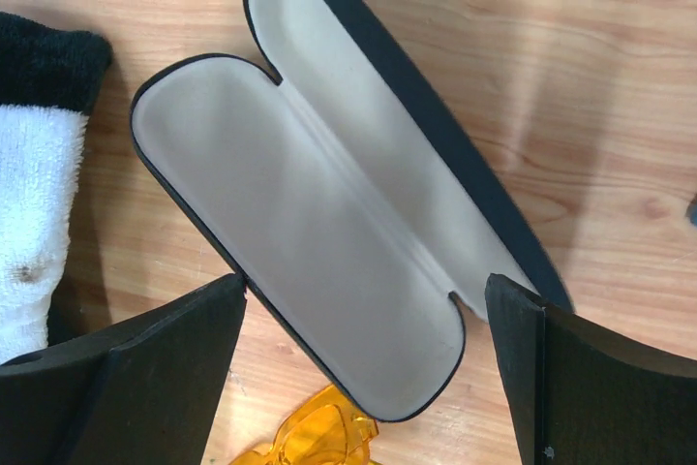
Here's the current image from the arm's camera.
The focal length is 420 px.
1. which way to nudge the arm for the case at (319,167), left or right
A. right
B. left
B. left
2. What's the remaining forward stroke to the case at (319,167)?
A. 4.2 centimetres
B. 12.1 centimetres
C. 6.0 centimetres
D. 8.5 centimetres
A. 4.2 centimetres
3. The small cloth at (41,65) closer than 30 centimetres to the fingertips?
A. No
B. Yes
B. Yes
